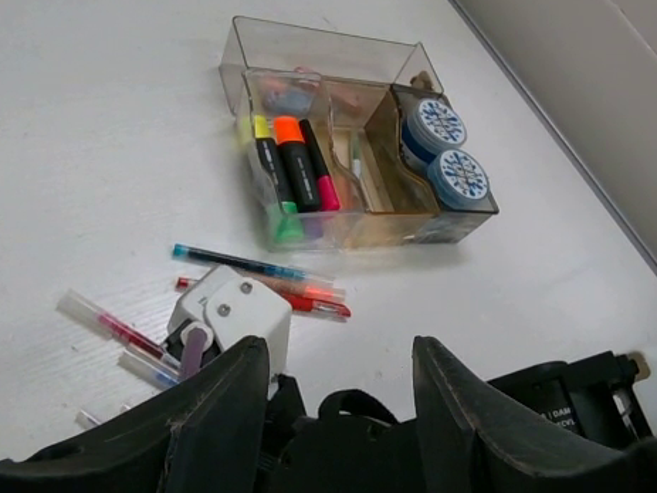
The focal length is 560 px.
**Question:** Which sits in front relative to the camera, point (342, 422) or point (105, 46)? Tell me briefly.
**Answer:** Looking at point (342, 422) and point (105, 46), what sits nearer the lens is point (342, 422).

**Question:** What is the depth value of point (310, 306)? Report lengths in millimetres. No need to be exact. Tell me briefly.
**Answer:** Looking through the camera, point (310, 306) is about 476 mm away.

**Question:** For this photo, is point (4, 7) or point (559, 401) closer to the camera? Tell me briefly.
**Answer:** Between point (4, 7) and point (559, 401), the one closer to the camera is point (559, 401).

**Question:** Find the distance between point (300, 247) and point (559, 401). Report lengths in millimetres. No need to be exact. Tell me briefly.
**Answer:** Point (300, 247) and point (559, 401) sit about 315 mm from each other.

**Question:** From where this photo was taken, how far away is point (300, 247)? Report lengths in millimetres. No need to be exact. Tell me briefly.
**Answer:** Relative to the camera, point (300, 247) sits at a depth of 507 mm.

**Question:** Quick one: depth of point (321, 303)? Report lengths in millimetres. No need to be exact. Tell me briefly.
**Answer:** Along the camera's viewing axis, point (321, 303) is 484 mm out.

